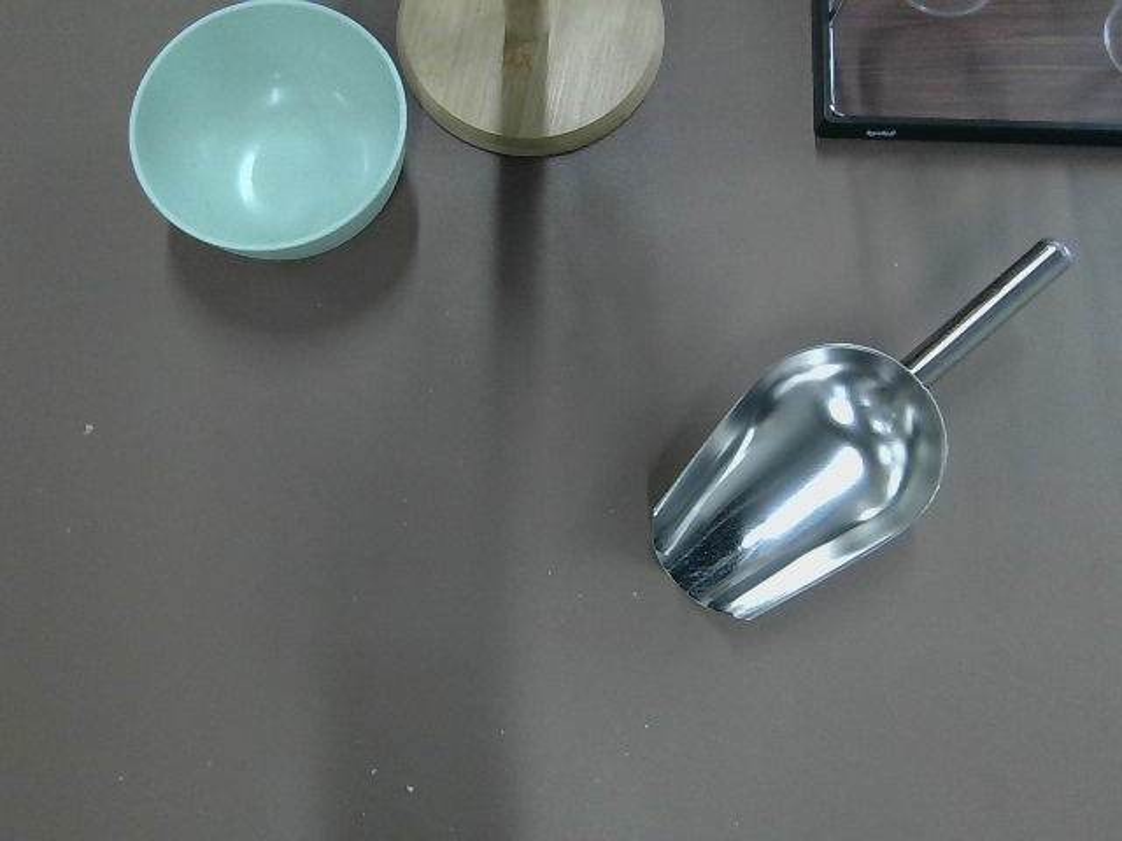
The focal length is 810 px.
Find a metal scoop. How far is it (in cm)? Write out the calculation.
Location: (824, 463)
Endpoints: (829, 345), (923, 509)
Size in pixels = √((923 − 829)² + (509 − 345)²) = 189 px
True size ≈ 8.9 cm
Distance from the camera = focal length × true size / size in pixels = 810 × 8.9 / 189 = 38.1 cm
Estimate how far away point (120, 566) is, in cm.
41.1
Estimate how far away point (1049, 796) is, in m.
0.392
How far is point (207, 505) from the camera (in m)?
0.417
